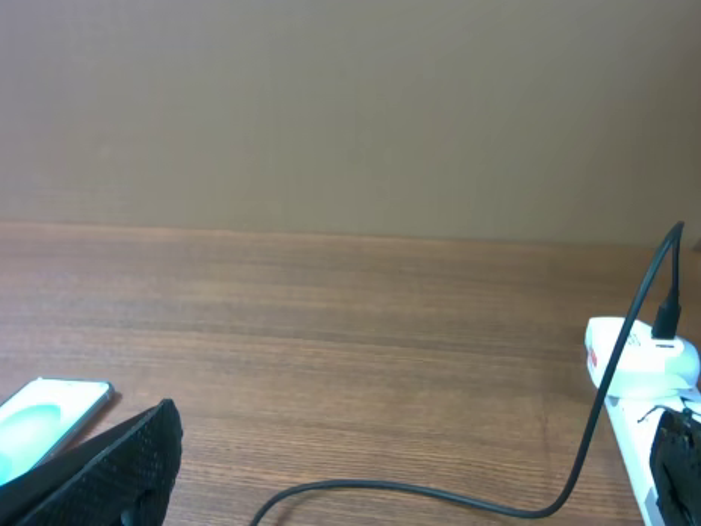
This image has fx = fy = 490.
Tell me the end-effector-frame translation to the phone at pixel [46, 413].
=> Shift 263 millimetres to the left, 173 millimetres down and 190 millimetres forward.
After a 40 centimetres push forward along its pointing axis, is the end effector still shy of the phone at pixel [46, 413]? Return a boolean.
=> false
